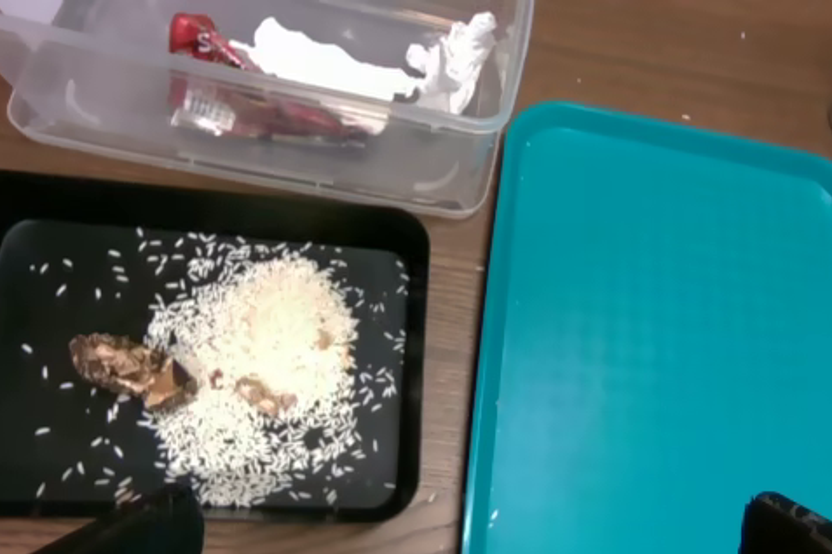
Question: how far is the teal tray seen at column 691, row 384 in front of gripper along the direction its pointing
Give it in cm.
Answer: 25.3

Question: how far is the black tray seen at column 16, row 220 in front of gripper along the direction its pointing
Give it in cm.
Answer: 26.1

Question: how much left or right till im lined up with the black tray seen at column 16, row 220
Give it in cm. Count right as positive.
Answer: -27.9

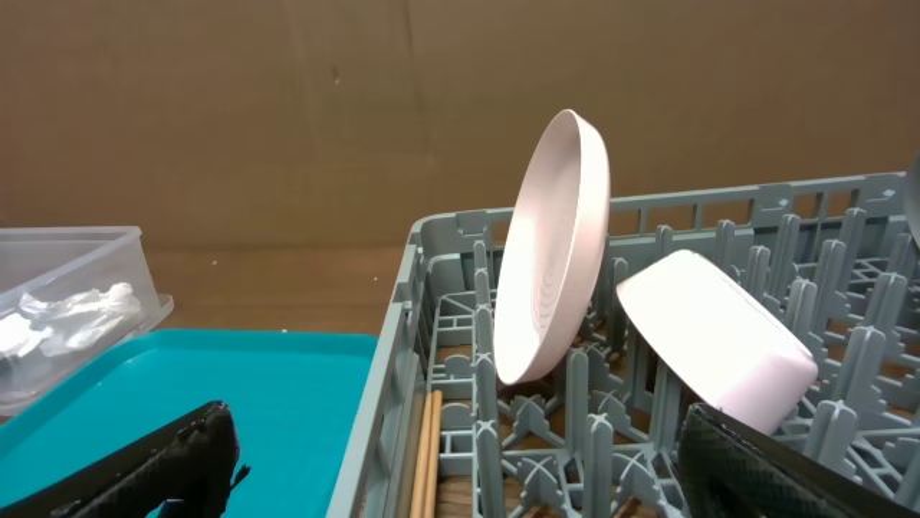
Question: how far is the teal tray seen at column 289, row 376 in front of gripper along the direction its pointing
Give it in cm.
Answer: 26.1

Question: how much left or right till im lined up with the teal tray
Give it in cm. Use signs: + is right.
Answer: -15.0

